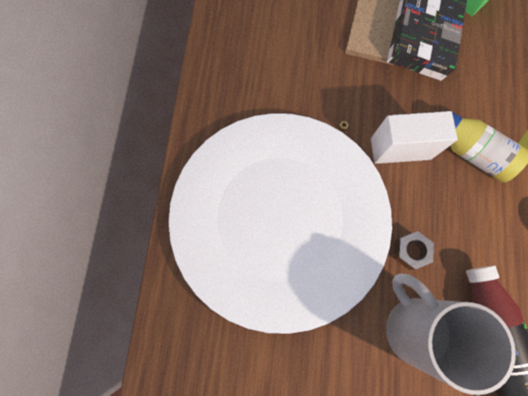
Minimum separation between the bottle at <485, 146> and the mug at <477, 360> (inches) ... 7 inches
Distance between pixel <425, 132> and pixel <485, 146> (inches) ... 3 inches
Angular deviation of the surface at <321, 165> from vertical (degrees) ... 73°
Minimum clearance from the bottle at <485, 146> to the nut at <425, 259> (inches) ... 4 inches
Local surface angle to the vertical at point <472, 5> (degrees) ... 0°
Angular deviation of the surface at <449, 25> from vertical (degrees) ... 82°
